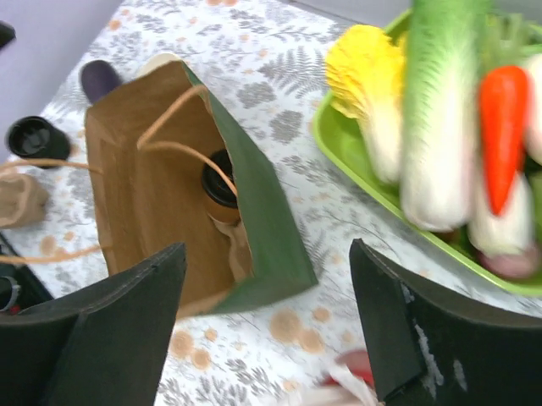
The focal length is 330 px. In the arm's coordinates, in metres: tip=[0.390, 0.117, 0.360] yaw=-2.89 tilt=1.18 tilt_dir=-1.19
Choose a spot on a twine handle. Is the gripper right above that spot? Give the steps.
Twine handle: pixel (144, 144)
Going straight down, the gripper lands at: (343, 288)
Gap right in the image ≈ -0.193 m
Gap up in the image ≈ 0.151 m
Image right, in the arm's axes = (cos(yaw), sin(yaw)) = (cos(-2.89), sin(-2.89)) = (-0.969, -0.249)
Image up, in the arm's axes = (-sin(yaw), cos(yaw)) = (0.249, -0.969)
Move = gap right × image right + gap up × image up = -0.193 × (-0.969, -0.249) + 0.151 × (0.249, -0.969) = (0.225, -0.098) m
Target = tip + move = (0.390, 0.117) + (0.225, -0.098) = (0.615, 0.019) m
Distance to move = √(0.225² + (-0.098)²) = 0.245 m
Lined up (within 0.02 m)? 0.245 ≥ 0.02, so no
